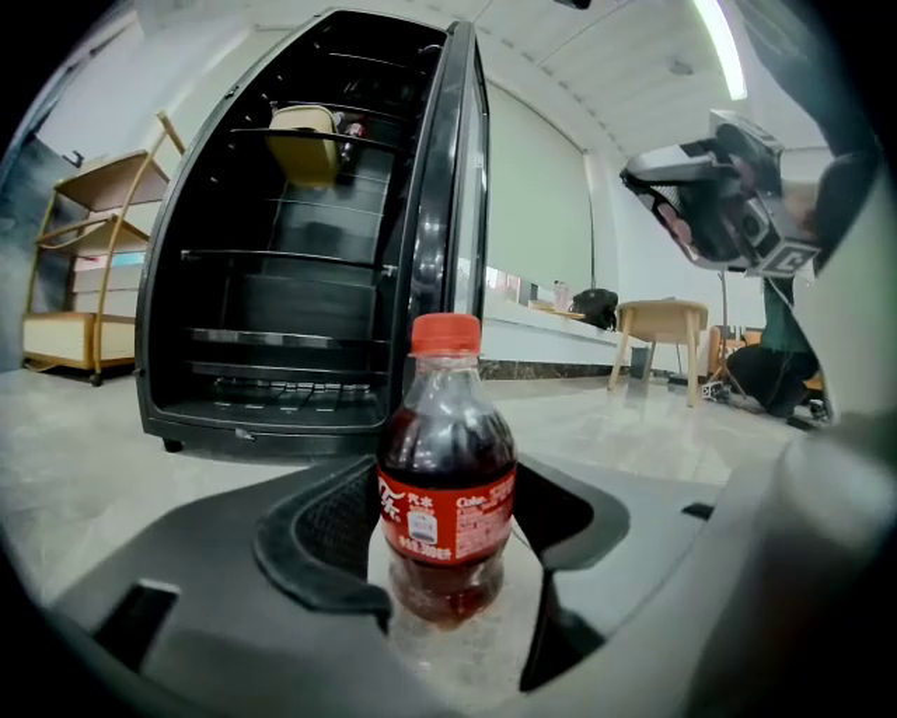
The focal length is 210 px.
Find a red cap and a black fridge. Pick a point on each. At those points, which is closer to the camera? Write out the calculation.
Red cap: at (437, 333), depth ≈ 7.7 cm
Black fridge: at (285, 288), depth ≈ 33.3 cm
Compare the depths: 7.7 < 33.3
Closer: red cap
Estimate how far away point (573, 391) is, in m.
0.872
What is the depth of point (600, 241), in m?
1.729
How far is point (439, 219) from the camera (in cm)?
20.7
